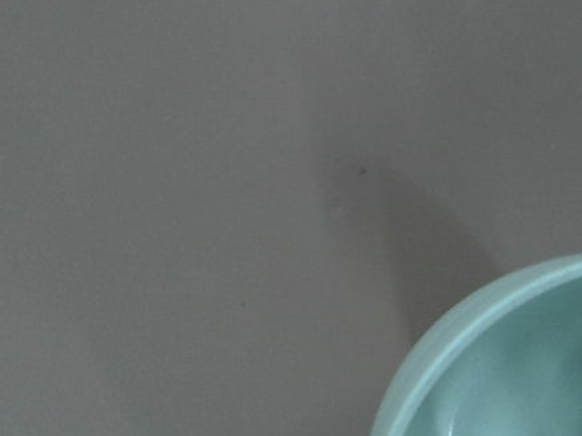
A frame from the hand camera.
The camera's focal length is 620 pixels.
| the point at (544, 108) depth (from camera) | 0.219m. |
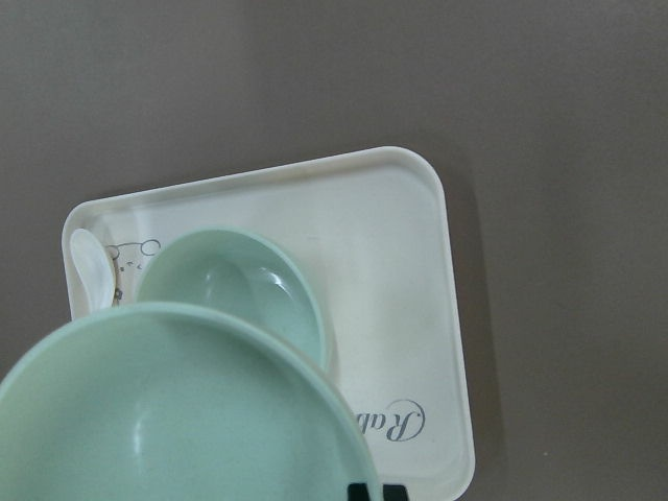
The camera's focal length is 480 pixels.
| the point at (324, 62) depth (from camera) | 0.309m. |
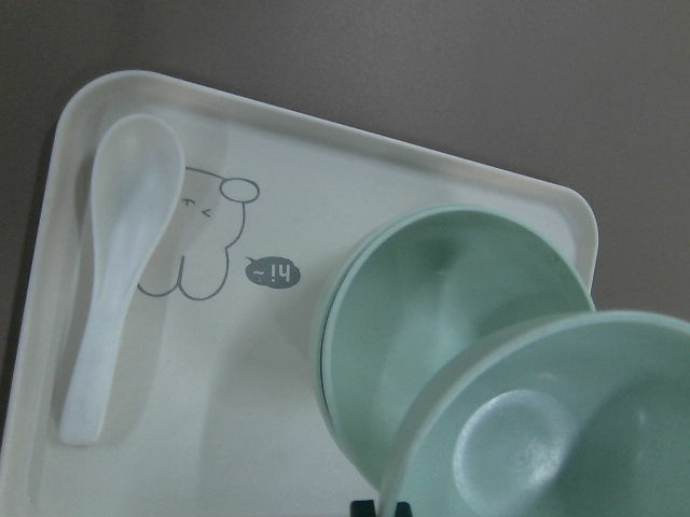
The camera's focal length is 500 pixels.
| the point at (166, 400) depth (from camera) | 0.239m. |
